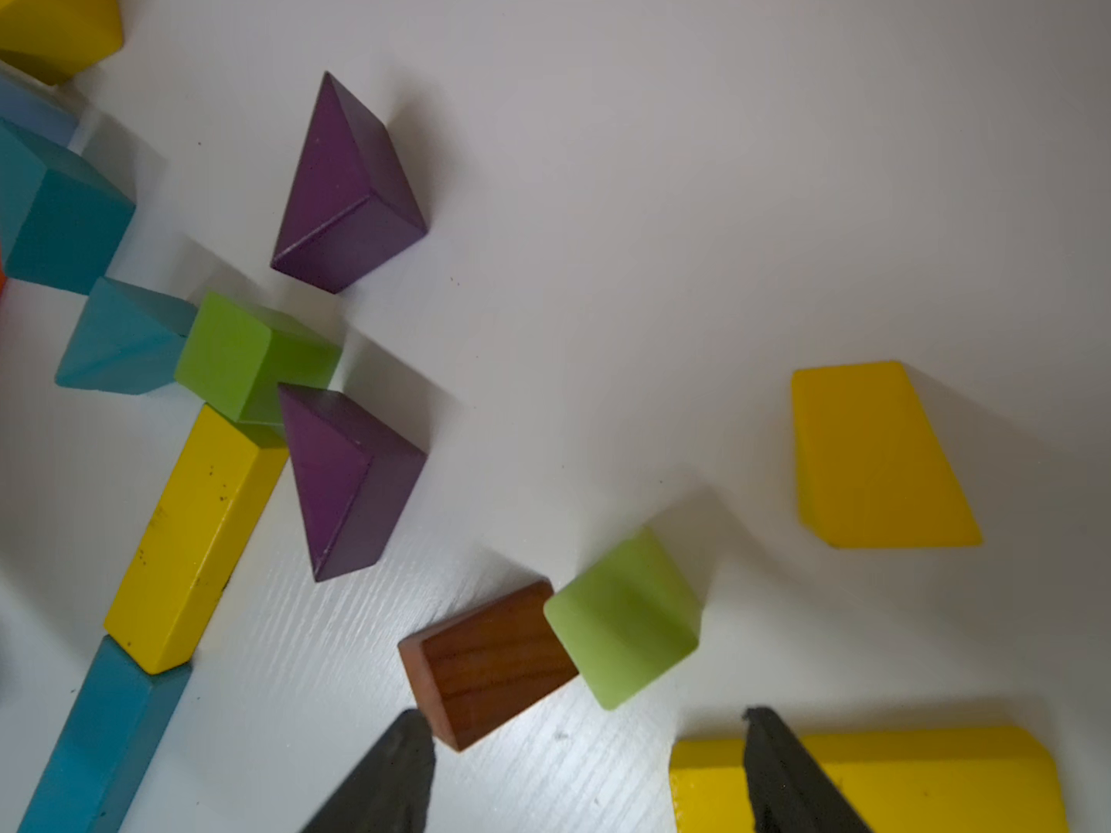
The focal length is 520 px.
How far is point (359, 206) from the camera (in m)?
0.15
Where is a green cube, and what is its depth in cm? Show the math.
Location: (626, 615)
Endpoints: (571, 658), (684, 579)
Apparent span = √((684 − 571)² + (658 − 579)²) = 138 px
Real span ≈ 3.5 cm
Depth = focal length × real span ÷ apparent span = 520 × 3.5 ÷ 138 = 13.2 cm
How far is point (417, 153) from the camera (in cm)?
17.8
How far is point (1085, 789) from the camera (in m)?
0.13
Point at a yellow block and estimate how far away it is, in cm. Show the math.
Location: (230, 463)
Endpoints: (149, 522), (236, 563)
Apparent span = √((236 − 149)² + (563 − 522)²) = 96 px
Real span ≈ 3.3 cm
Depth = focal length × real span ÷ apparent span = 520 × 3.3 ÷ 96 = 17.9 cm
